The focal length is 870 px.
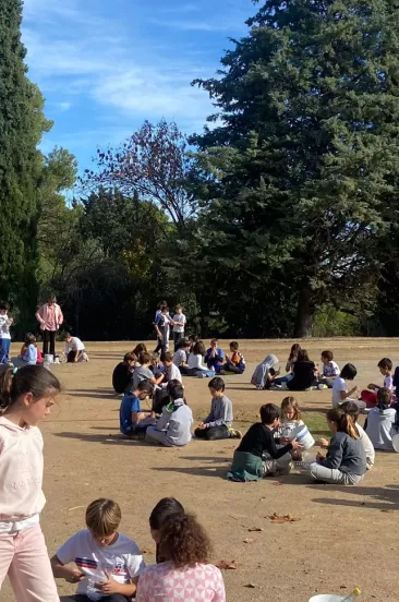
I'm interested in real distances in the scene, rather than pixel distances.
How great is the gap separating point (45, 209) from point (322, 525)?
101 feet

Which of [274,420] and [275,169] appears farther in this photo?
[275,169]

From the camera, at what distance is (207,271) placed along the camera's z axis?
26.8m

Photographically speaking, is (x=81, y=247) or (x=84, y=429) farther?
(x=81, y=247)

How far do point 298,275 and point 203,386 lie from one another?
420 inches

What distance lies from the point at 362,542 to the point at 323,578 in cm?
107

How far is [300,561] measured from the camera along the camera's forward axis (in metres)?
6.73

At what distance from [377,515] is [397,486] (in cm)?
136

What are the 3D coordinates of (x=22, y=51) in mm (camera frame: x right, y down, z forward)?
(-6022, -8473, 29602)

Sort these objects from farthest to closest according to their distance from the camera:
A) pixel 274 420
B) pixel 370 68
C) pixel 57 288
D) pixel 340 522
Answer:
pixel 57 288 > pixel 370 68 > pixel 274 420 > pixel 340 522

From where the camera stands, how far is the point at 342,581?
6.22 meters

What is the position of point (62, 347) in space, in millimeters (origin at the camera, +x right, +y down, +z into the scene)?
(-3962, 1343, 25179)

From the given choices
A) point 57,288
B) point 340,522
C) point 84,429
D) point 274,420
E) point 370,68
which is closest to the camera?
point 340,522

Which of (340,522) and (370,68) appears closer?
(340,522)

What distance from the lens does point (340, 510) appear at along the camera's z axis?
8.40 m

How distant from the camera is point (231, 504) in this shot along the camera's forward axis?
8.62 meters

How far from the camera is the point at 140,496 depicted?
8.93m

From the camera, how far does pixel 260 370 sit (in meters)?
17.4

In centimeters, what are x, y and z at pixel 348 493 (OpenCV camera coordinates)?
(159, 205, 918)

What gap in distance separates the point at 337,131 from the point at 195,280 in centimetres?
634

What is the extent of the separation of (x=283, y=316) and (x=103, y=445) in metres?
18.6

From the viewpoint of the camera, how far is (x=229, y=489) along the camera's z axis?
931 cm

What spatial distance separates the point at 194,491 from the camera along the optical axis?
9.17 metres
